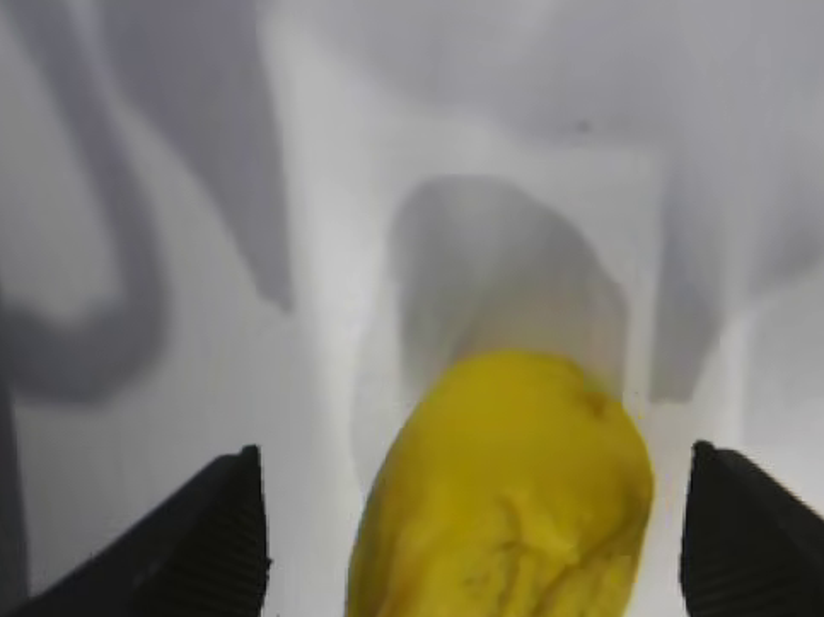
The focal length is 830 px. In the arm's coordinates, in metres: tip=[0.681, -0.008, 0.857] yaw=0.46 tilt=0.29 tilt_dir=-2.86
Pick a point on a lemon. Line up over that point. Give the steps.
Lemon: at (500, 551)
Going straight down, the gripper lands at: (470, 509)
Gap right in the image: about 0.006 m
Gap up in the image: about -0.002 m
Image right, in the arm's axes = (cos(yaw), sin(yaw)) = (cos(0.46), sin(0.46)) = (0.896, 0.444)
Image up, in the arm's axes = (-sin(yaw), cos(yaw)) = (-0.444, 0.896)
Move = gap right * image right + gap up * image up = 0.006 * (0.896, 0.444) + (-0.002) * (-0.444, 0.896) = (0.006, 0.001) m
Target = tip + move = (0.681, -0.008) + (0.006, 0.001) = (0.687, -0.007) m
Length of the move = sqrt(0.006^2 + 0.001^2) = 0.006 m
Lined up before the move (within 0.02 m)? 0.006 < 0.02, so yes
